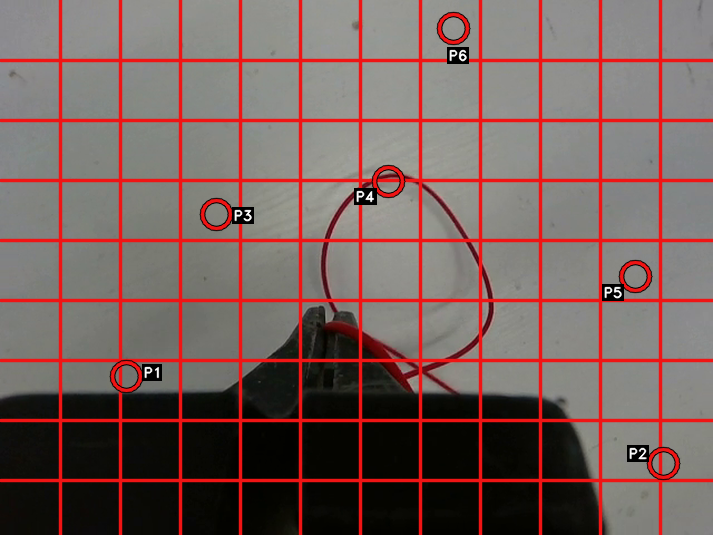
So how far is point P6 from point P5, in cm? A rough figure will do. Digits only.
21
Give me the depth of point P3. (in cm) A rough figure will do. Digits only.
27
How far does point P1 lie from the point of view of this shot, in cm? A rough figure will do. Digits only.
27
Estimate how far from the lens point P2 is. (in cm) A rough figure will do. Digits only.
31
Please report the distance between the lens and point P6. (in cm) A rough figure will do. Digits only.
28
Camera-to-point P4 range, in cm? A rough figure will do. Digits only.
28
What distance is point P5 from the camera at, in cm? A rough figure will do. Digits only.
30
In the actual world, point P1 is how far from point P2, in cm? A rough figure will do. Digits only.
38
